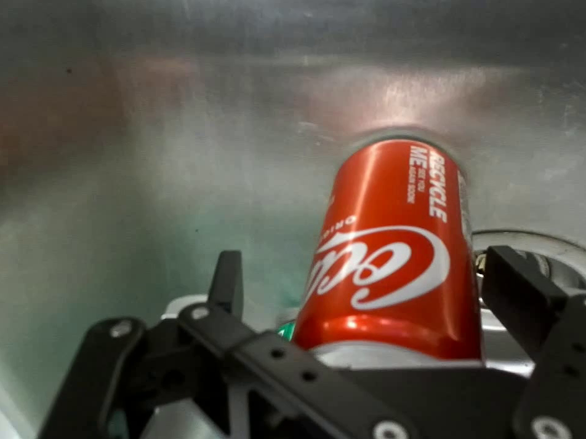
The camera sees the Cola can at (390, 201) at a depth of 15.5 cm.
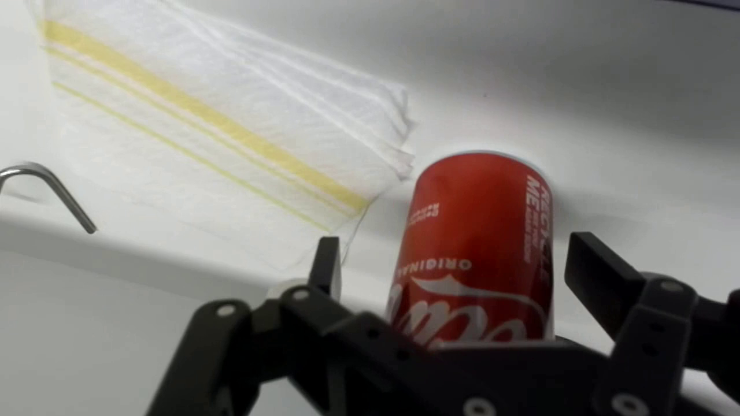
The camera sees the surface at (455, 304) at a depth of 13.1 cm.
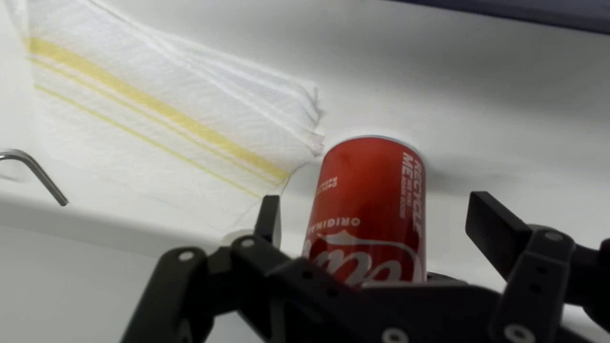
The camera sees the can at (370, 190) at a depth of 15.6 cm.
